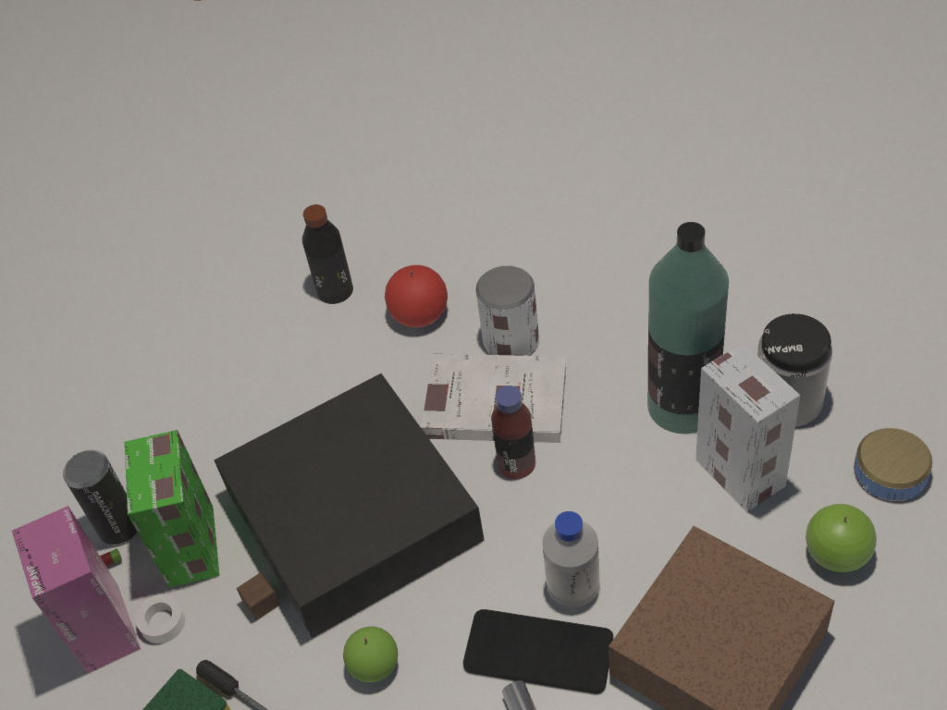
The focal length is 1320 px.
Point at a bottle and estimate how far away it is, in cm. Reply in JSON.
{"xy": [512, 434], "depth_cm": 153.0}
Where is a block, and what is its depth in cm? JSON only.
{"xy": [258, 596], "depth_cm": 149.9}
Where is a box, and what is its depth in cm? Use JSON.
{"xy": [171, 508], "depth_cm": 143.7}
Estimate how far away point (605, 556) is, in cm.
152.6
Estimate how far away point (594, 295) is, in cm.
177.6
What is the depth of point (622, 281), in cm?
178.6
